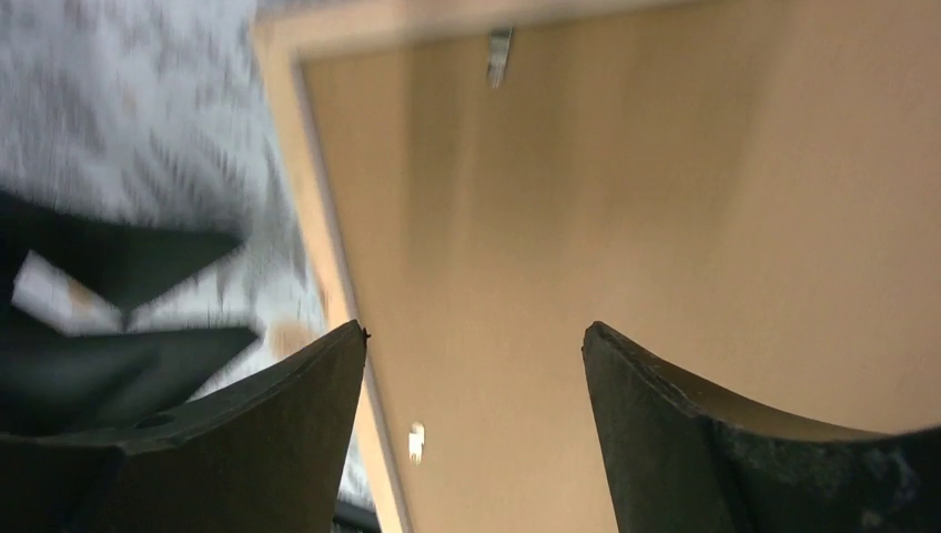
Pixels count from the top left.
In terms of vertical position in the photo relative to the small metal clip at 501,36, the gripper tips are further down.
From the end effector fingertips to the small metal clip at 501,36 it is 11.4 centimeters.
